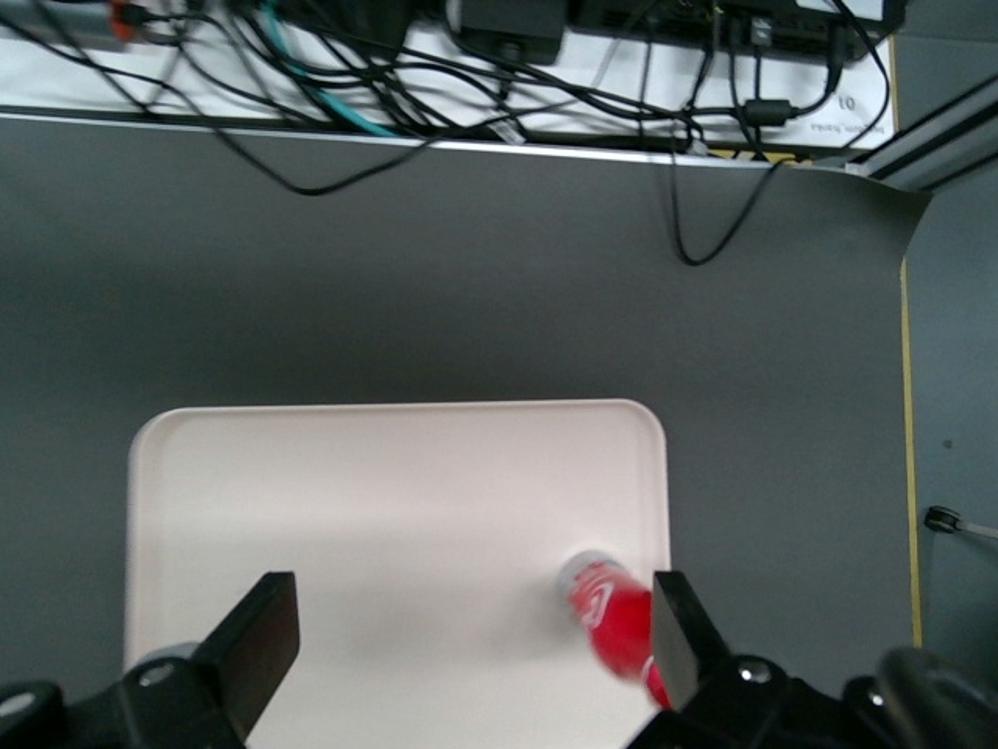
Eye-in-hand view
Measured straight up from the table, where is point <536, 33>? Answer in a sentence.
Measured up from the table, point <536, 33> is at 0.019 metres.
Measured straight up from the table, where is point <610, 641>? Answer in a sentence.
Relative to the table, the height of point <610, 641> is 0.109 metres.
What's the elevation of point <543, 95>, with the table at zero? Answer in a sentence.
Measured up from the table, point <543, 95> is at 0.000 metres.
